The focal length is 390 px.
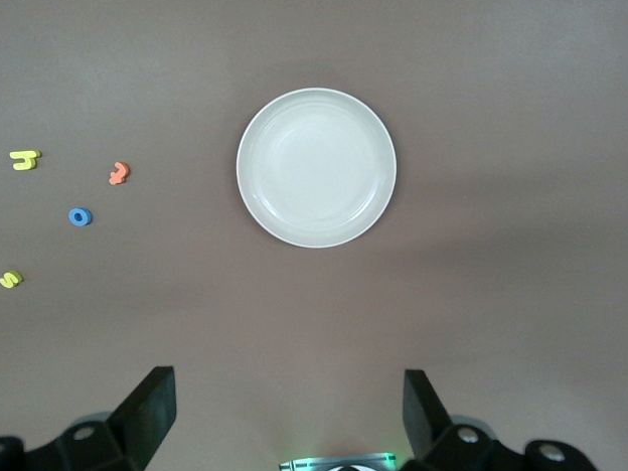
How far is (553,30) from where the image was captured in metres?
0.452

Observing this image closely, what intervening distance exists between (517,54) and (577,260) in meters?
0.291

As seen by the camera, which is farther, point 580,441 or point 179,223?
point 580,441

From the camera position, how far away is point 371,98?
1.567 feet

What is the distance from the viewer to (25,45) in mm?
465

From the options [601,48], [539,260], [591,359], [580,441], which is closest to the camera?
[601,48]

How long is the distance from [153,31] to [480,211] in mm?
467

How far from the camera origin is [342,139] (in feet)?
1.606

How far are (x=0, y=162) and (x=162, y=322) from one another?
298mm

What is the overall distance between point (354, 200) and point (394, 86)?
0.149 meters

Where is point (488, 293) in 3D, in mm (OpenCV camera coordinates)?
(251, 83, 555)

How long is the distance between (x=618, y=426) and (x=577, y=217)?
37.5 centimetres

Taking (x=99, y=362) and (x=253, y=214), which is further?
(x=99, y=362)

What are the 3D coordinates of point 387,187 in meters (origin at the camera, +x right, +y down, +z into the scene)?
(0.093, -0.060, 0.491)

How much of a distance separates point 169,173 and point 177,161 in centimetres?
2.0

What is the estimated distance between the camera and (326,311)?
56.8 centimetres

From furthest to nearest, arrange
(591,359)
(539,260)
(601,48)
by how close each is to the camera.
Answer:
(591,359) > (539,260) > (601,48)

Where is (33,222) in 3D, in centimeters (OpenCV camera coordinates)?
(-38.3, -1.7, 53.3)

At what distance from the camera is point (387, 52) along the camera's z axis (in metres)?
0.462

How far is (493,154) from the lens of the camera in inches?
19.52

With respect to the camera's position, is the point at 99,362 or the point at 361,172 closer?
the point at 361,172

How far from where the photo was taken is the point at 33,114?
0.489 metres

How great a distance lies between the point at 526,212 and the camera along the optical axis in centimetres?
51.8
